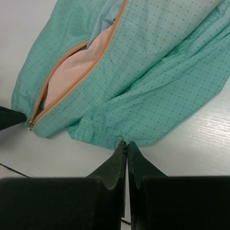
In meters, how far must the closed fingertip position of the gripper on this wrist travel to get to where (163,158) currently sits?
0.114

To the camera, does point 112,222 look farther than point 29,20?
No

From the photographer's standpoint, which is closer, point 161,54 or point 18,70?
point 161,54

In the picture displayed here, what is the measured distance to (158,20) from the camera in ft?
0.731

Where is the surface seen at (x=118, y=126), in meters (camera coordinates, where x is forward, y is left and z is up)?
(0.245, -0.004, -0.014)

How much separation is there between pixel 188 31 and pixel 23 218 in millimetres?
238

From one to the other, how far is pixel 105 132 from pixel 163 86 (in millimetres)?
94

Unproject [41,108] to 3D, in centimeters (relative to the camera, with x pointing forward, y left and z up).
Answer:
(29.9, 11.3, 1.1)

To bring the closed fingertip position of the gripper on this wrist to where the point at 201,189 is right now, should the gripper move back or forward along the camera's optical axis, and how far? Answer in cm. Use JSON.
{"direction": "back", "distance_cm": 11.5}

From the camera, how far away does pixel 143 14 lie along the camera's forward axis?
0.755 ft

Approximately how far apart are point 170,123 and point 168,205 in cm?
20.2

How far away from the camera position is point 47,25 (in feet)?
1.041

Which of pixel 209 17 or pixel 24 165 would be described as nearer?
pixel 209 17

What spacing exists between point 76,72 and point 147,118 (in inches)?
4.74

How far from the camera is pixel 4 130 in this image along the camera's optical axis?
1.135 ft

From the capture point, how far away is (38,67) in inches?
12.50

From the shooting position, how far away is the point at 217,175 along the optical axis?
0.219 m

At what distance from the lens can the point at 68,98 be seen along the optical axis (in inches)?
10.63

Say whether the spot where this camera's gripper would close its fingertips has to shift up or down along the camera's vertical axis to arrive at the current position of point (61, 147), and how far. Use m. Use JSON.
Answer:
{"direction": "down", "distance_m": 0.029}

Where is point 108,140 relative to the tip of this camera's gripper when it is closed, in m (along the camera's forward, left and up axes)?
(0.100, 0.015, -0.011)

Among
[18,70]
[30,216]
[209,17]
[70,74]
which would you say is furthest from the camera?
[18,70]

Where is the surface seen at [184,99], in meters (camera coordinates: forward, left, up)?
(0.225, -0.082, 0.019)

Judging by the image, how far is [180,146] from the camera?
23.8 cm

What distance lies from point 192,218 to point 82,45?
0.911 ft

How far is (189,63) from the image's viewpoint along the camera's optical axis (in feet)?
0.732

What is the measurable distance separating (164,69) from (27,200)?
21.9 cm

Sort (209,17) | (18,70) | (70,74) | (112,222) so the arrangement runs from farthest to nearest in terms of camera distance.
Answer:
1. (18,70)
2. (70,74)
3. (209,17)
4. (112,222)
